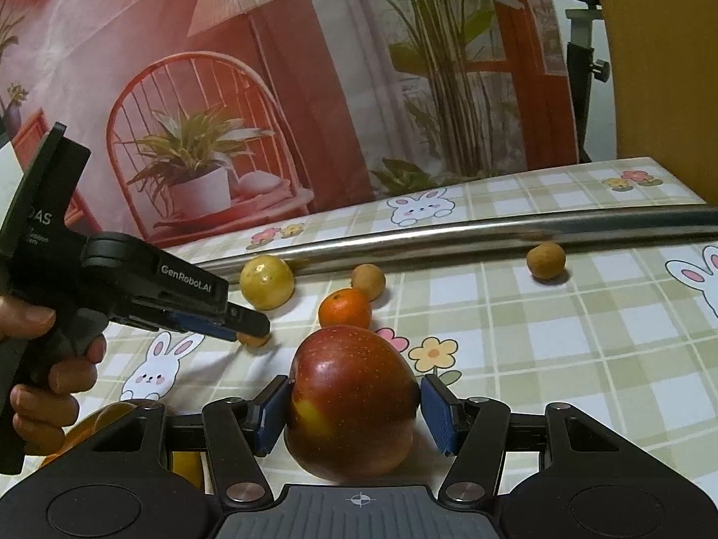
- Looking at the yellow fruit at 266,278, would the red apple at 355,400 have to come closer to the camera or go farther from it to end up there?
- farther
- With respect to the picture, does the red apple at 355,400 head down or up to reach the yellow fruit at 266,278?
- up
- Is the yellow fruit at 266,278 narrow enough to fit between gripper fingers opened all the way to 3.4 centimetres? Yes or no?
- no
